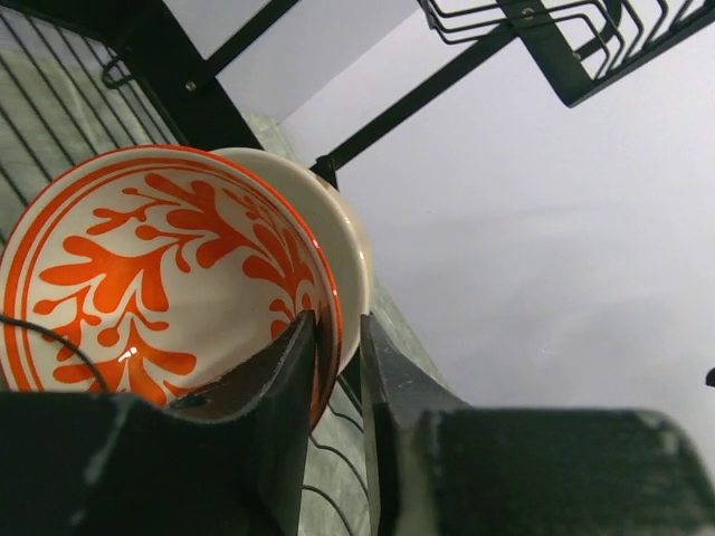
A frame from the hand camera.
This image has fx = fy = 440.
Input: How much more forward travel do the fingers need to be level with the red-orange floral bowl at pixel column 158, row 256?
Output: 2.4 cm ahead.
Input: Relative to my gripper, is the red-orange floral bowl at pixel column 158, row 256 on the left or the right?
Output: Left.
